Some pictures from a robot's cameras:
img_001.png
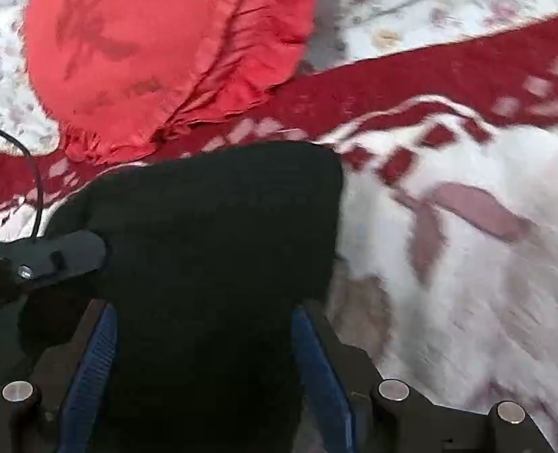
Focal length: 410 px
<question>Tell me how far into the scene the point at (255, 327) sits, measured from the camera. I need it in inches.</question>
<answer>6.2 inches.</answer>
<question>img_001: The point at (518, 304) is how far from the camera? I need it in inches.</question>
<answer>6.3 inches.</answer>
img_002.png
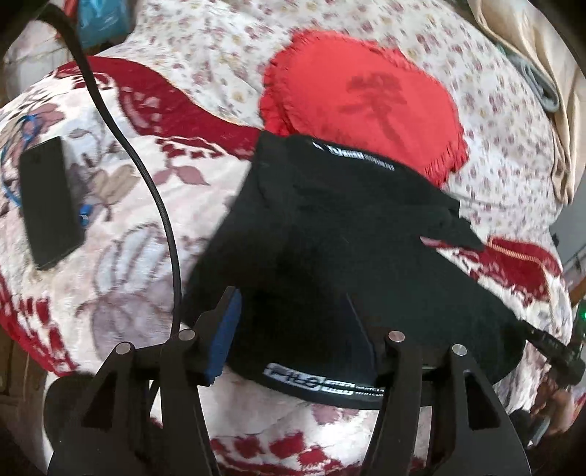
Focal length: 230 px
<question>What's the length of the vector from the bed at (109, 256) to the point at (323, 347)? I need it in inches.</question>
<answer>8.1 inches.</answer>
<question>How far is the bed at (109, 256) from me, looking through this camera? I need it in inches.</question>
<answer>6.3 inches.</answer>
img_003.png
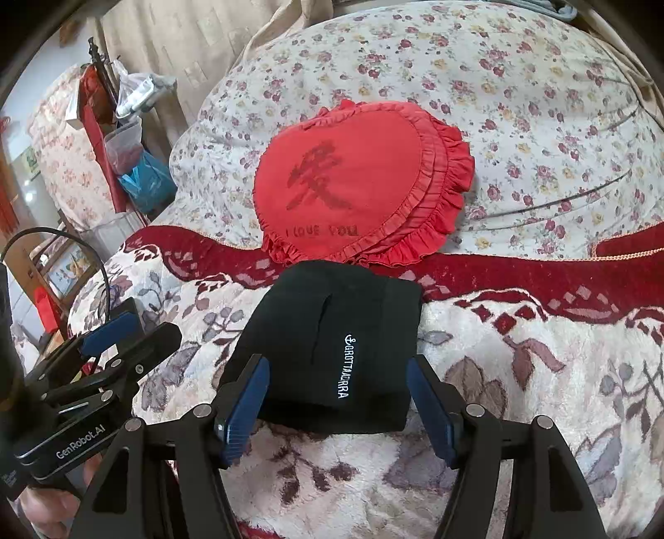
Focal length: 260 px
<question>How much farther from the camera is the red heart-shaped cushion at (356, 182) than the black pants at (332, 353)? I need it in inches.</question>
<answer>5.5 inches.</answer>
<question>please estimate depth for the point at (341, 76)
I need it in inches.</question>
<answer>15.5 inches.</answer>
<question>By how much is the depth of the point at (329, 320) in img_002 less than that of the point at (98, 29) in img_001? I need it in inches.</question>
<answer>7.3 inches.</answer>
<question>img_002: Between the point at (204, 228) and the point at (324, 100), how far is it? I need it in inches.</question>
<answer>10.3 inches.</answer>
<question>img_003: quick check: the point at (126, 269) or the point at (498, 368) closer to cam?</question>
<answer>The point at (498, 368).</answer>
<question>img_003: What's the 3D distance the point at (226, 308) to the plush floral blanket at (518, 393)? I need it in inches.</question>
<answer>16.0 inches.</answer>
